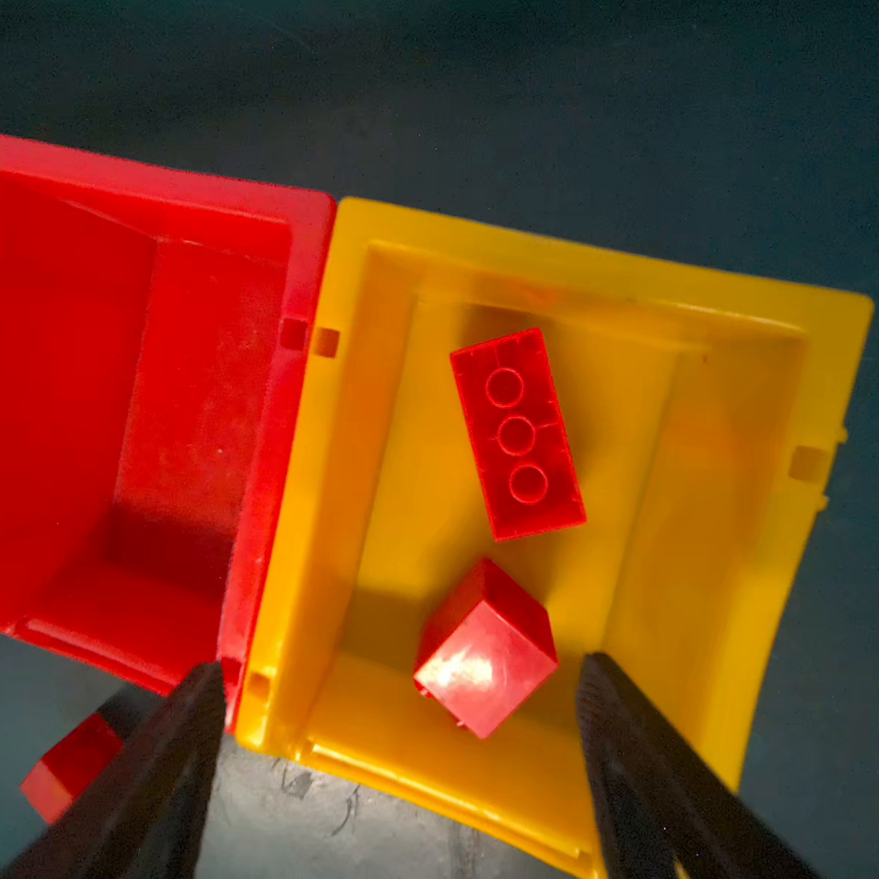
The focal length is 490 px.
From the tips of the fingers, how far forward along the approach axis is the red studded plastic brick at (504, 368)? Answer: About 8.9 cm.
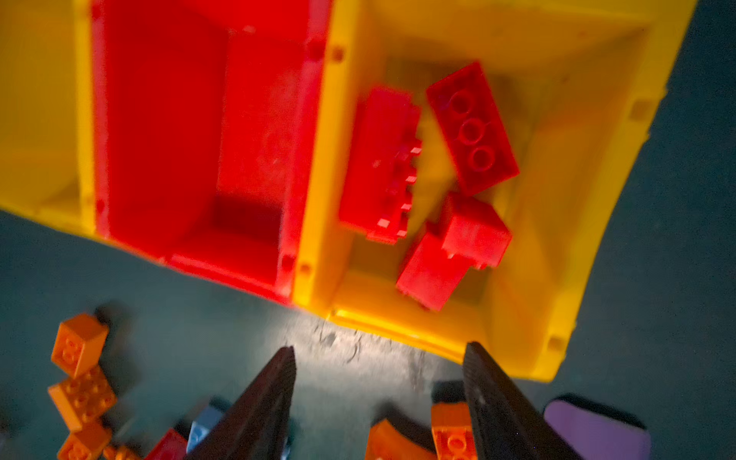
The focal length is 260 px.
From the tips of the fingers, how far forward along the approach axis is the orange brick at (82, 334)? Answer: About 11.6 cm.
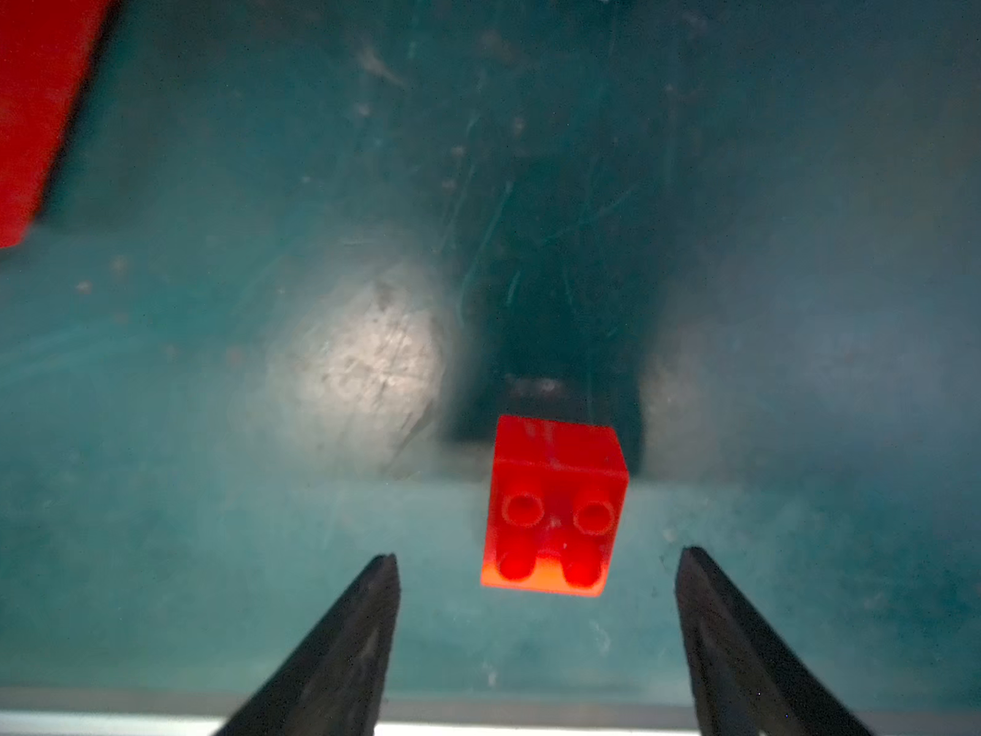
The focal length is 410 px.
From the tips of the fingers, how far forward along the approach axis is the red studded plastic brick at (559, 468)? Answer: About 1.1 cm.
